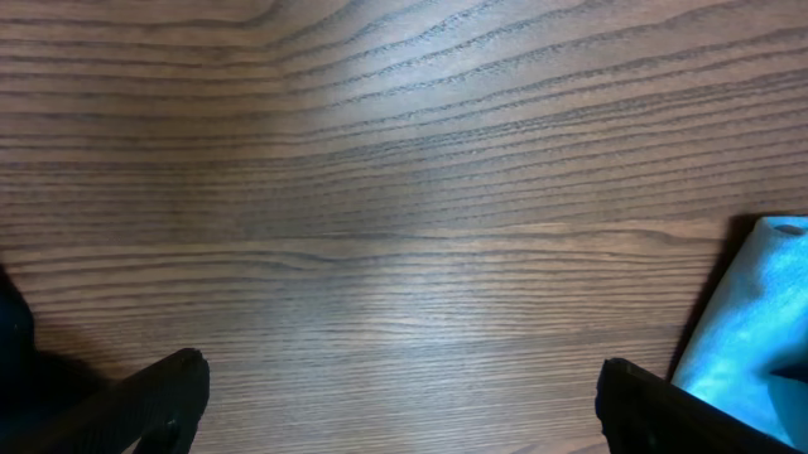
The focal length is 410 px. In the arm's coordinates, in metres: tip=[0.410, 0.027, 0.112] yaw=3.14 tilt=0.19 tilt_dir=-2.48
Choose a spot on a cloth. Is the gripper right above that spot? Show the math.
Cloth: at (748, 344)
Going straight down, the gripper lands at: (369, 215)
Offset right in the picture ≈ 0.237 m
Offset up in the picture ≈ -0.091 m
Picture right, in the arm's axes = (cos(yaw), sin(yaw)) = (cos(3.14), sin(3.14)) = (-1.000, 0.002)
Picture up, in the arm's axes = (-sin(yaw), cos(yaw)) = (-0.002, -1.000)
Move = offset right · picture right + offset up · picture up = 0.237 · (-1.000, 0.002) + (-0.091) · (-0.002, -1.000) = (-0.237, 0.091) m
New position = tip + move = (0.410, 0.027) + (-0.237, 0.091) = (0.173, 0.118) m
Distance to move = √((-0.237)² + 0.091²) = 0.254 m
Lined up (within 0.02 m)? 0.254 ≥ 0.02, so no
